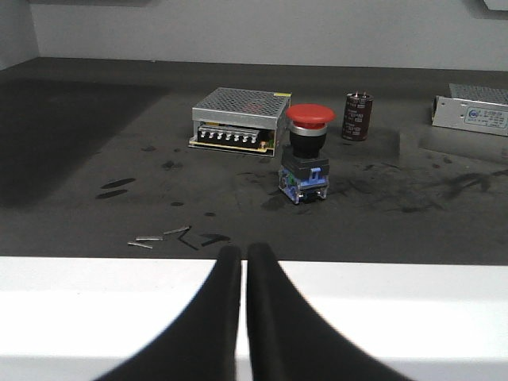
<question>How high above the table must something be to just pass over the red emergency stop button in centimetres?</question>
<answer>7.6 centimeters</answer>
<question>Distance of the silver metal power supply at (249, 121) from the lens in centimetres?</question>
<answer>42.0 centimeters</answer>
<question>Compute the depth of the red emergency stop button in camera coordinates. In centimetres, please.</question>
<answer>29.9 centimeters</answer>
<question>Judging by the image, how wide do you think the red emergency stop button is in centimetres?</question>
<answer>3.7 centimeters</answer>
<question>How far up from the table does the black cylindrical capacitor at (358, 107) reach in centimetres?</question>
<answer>5.0 centimeters</answer>
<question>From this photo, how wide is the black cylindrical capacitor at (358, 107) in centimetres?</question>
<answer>3.0 centimeters</answer>
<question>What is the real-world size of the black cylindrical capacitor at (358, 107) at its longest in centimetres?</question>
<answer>5.3 centimeters</answer>
